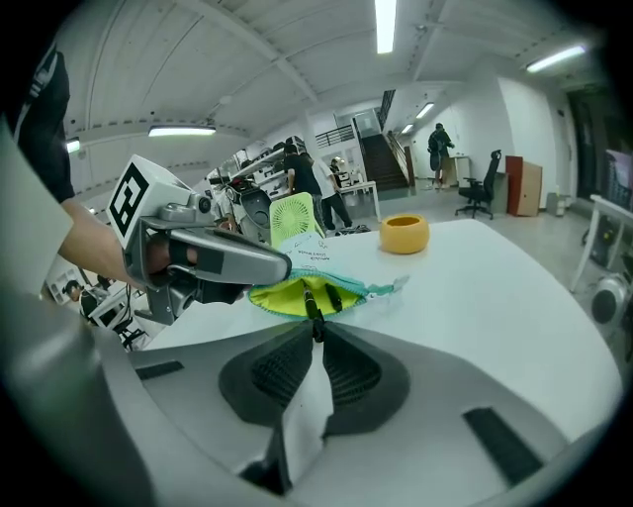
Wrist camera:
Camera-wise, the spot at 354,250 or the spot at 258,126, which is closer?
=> spot at 354,250
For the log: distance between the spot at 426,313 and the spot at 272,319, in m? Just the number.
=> 0.21
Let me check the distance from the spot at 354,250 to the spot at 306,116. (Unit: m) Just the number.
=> 3.74
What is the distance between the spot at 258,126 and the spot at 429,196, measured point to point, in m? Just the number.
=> 4.36
